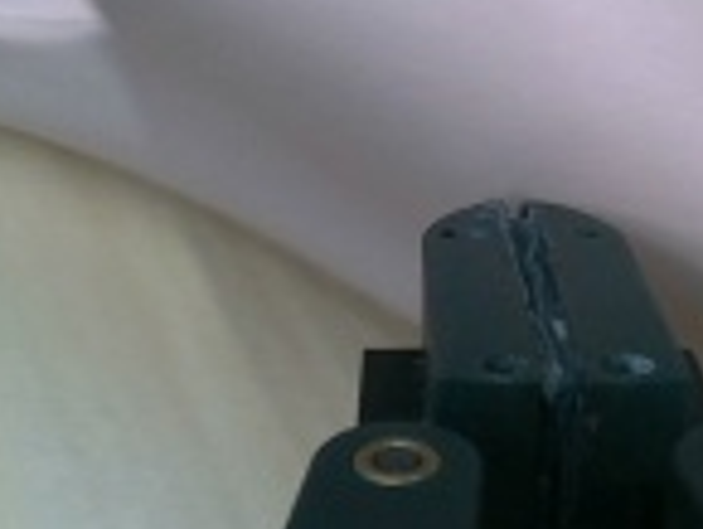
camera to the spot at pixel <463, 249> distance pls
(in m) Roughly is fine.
0.10
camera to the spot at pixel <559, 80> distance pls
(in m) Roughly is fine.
0.11
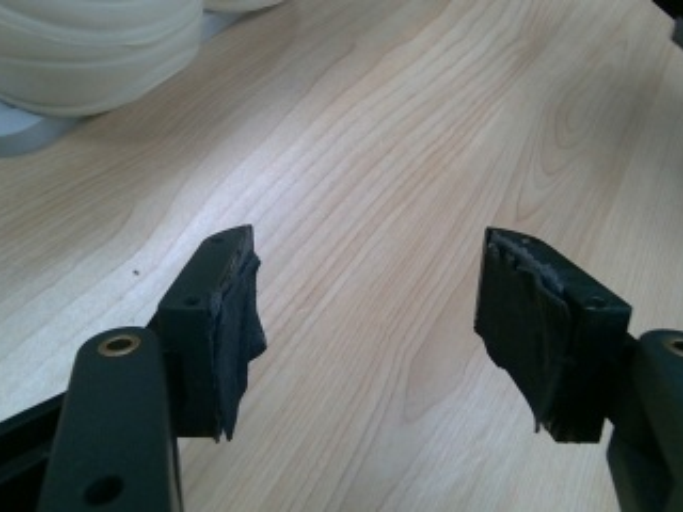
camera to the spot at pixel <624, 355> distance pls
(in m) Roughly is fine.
0.07
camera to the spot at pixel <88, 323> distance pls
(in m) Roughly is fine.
0.15
